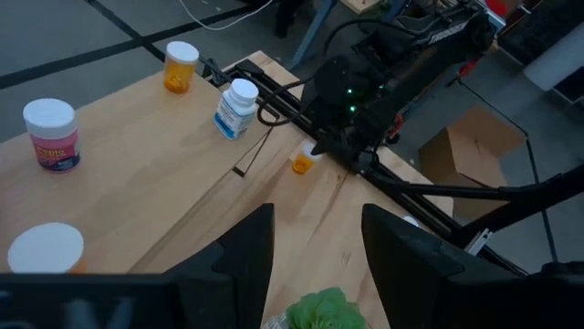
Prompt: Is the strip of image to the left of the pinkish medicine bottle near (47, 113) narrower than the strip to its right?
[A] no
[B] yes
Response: B

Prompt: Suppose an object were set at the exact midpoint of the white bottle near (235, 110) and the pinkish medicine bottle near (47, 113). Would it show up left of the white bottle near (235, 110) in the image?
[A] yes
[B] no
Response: A

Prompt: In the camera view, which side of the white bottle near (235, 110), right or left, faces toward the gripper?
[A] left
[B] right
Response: B

